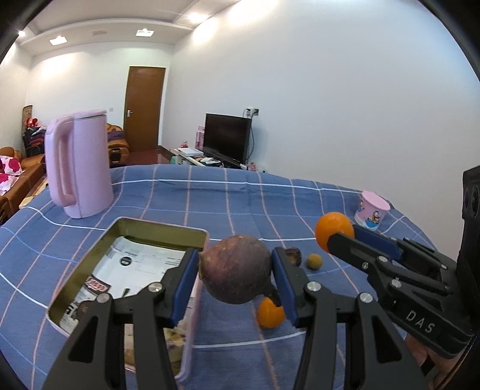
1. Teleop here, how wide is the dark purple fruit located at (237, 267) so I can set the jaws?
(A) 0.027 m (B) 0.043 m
B
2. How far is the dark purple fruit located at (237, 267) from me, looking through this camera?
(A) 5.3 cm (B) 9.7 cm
B
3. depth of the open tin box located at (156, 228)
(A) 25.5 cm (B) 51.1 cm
A
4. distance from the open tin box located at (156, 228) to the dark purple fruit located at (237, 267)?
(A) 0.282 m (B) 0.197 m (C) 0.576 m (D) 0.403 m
B
